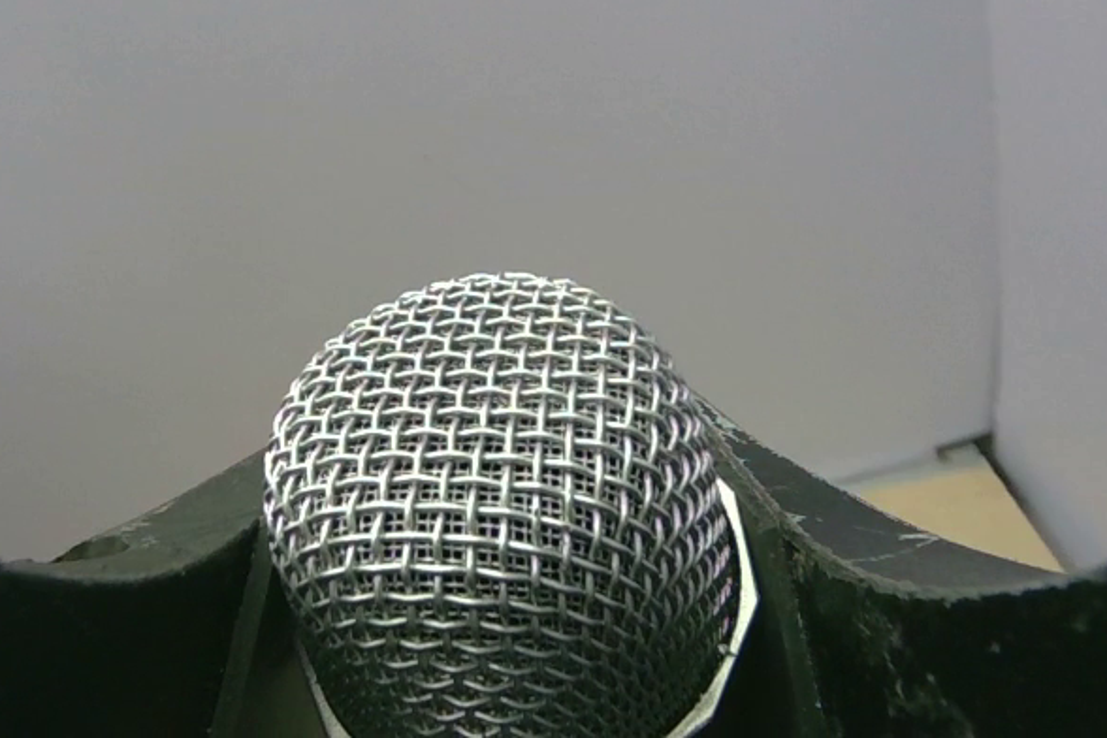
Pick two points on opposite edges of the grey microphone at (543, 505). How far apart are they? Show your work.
Physical size ≈ 4.9 cm
Opposite edges: (264, 505), (735, 505)
Size in the image = 735 - 264 = 471 px
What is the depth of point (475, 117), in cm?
65.1
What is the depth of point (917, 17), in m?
0.610
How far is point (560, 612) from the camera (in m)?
0.072
